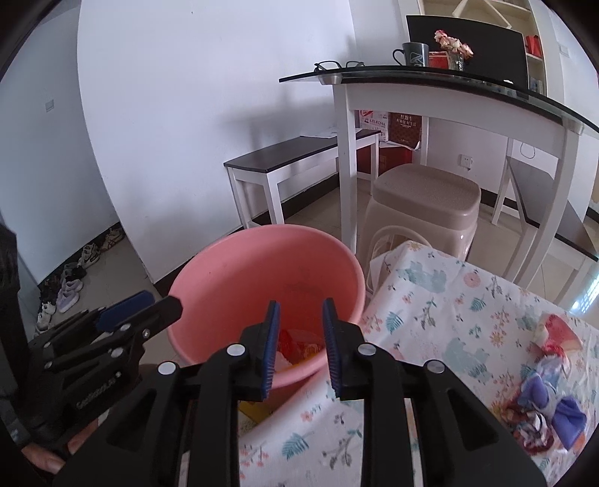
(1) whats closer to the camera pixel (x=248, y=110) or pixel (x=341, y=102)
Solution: Pixel (x=341, y=102).
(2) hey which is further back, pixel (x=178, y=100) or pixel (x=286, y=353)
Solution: Pixel (x=178, y=100).
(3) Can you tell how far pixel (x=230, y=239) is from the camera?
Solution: Approximately 315 mm.
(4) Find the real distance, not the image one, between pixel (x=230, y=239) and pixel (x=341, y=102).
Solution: Approximately 473 mm.
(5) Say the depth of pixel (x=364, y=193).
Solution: Approximately 1549 mm.
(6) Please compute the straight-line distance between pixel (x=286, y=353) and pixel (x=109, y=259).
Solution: Approximately 1698 mm.
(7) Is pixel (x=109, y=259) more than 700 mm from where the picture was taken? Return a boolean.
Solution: True
